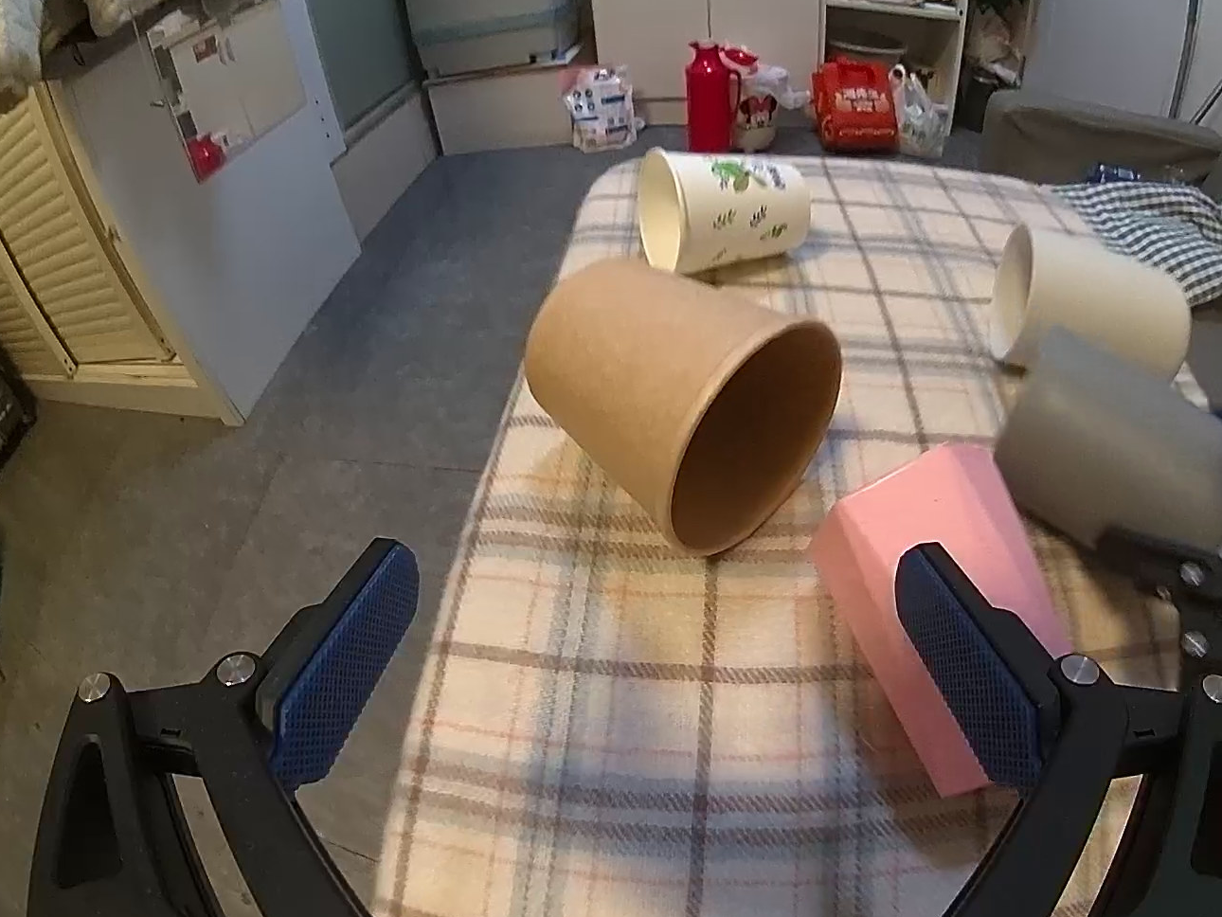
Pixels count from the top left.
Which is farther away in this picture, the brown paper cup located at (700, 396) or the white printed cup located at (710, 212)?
The white printed cup.
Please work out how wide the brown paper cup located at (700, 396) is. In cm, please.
Around 7.1 centimetres.
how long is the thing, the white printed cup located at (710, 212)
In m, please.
Around 0.097 metres.
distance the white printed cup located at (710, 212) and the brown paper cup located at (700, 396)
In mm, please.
Around 155 millimetres.
